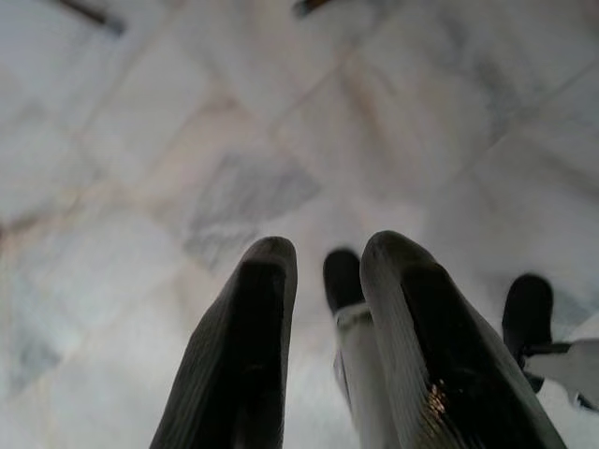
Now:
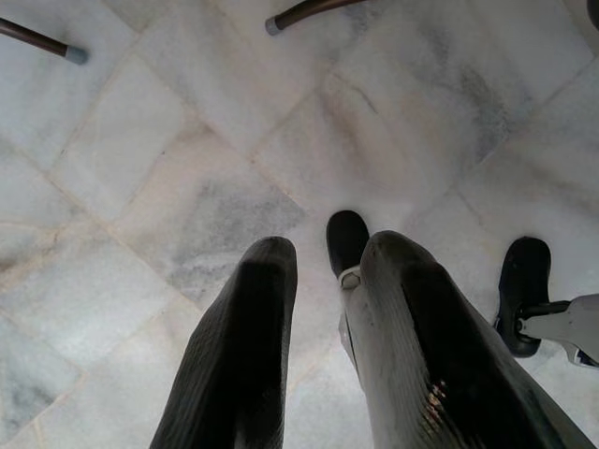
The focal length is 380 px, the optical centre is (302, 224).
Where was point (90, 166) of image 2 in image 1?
[117, 131]
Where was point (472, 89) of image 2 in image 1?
[486, 77]
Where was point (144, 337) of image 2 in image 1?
[155, 301]
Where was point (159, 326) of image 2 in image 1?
[171, 291]
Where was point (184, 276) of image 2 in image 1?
[199, 243]
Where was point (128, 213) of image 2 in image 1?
[150, 179]
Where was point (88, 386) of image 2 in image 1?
[95, 348]
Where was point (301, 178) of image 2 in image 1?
[319, 153]
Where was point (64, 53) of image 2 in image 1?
[102, 24]
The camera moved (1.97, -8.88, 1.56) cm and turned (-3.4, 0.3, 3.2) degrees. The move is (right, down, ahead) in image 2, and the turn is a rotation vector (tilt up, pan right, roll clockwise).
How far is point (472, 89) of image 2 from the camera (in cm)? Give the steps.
In image 1: (486, 77)
Lens distortion: small
Corrected for the turn = (486, 77) rotated by (3.4, -0.3, -3.2) degrees = (479, 40)
Disparity in y = 40 - 89 = -49 px
Pixels from centre = 40 - 224 = -184 px
Depth = (focal length * move down - pixels from centre * move ahead) / disparity = (380 * (-8.88) - (-184) * 1.56) / (-49) = (-3374.4 - (-287.04)) / (-49) = -3087.36 / (-49) = 63.0 cm
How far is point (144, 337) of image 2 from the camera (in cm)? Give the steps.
In image 1: (155, 301)
Lens distortion: small
Corrected for the turn = (155, 301) rotated by (3.4, -0.3, -3.2) degrees = (158, 286)
Disparity in y = 286 - 337 = -51 px
Pixels from centre = 286 - 224 = 62 px
Depth = (focal length * move down - pixels from centre * move ahead) / disparity = (380 * (-8.88) - 62 * 1.56) / (-51) = (-3374.4 - 96.72) / (-51) = -3471.12 / (-51) = 68.1 cm
